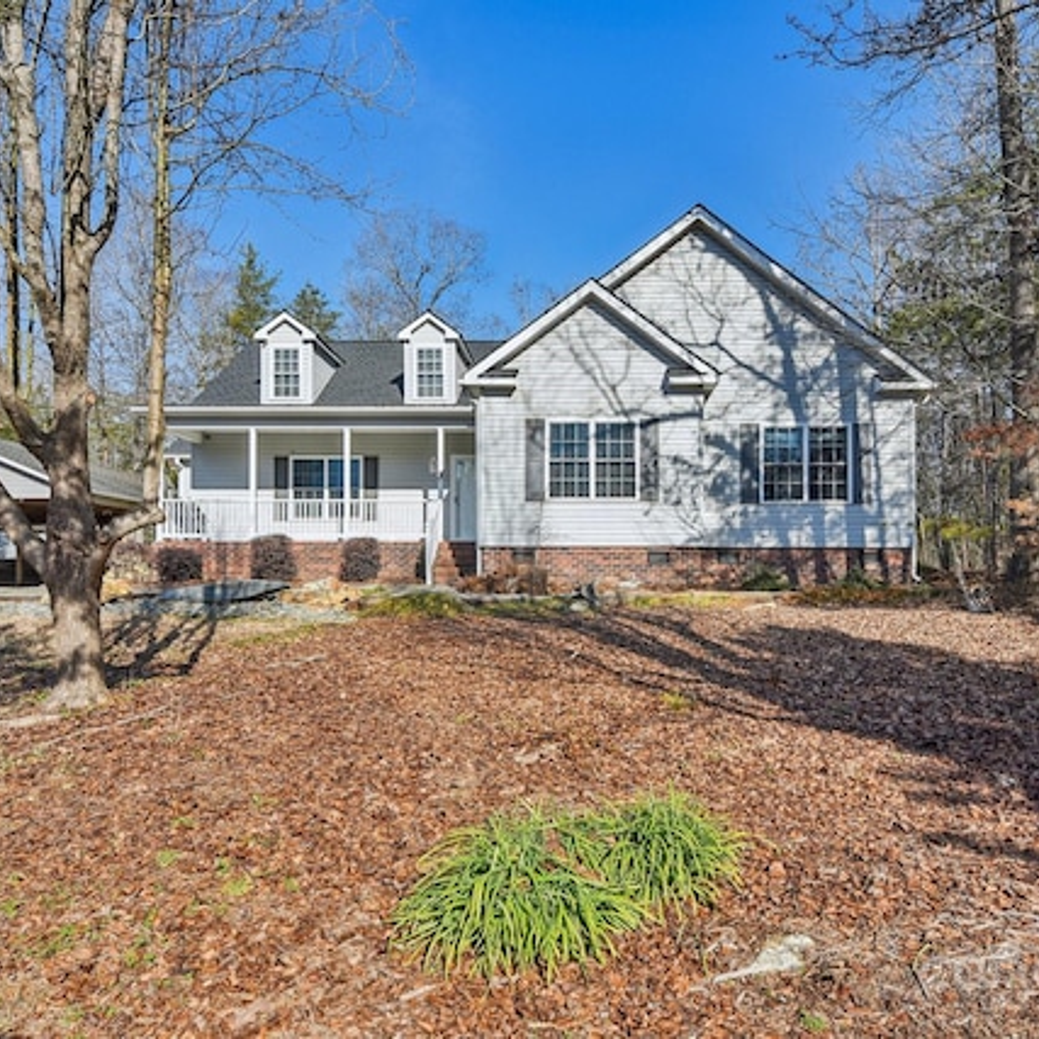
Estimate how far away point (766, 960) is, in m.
2.721
